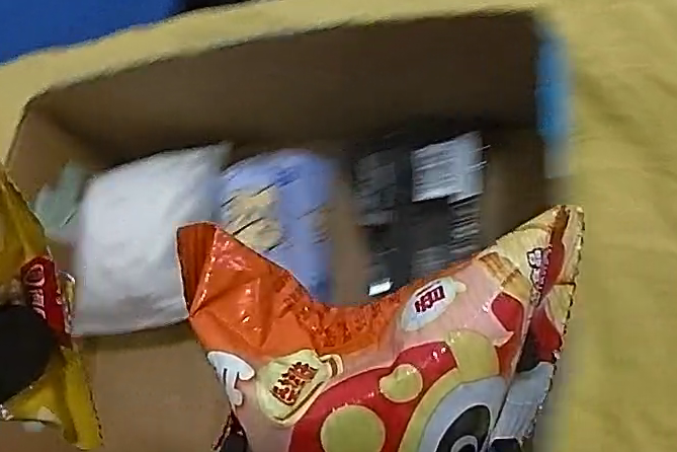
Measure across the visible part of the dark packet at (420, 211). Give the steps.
True size: about 7.0 cm
Endpoints: (357, 218), (479, 206)
Apparent size = sqrt((479 - 357)^2 + (218 - 206)^2) = 123 px
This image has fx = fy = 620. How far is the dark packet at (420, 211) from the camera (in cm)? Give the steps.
Depth = focal length * true size / apparent size = 620 * 7.0 / 123 = 35.3 cm
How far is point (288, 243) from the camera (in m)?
0.356
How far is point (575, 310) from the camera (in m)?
0.320
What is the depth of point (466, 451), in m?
0.102
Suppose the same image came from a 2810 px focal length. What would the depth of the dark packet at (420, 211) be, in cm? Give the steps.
Depth = focal length * true size / apparent size = 2810 * 7.0 / 123 = 159.9 cm
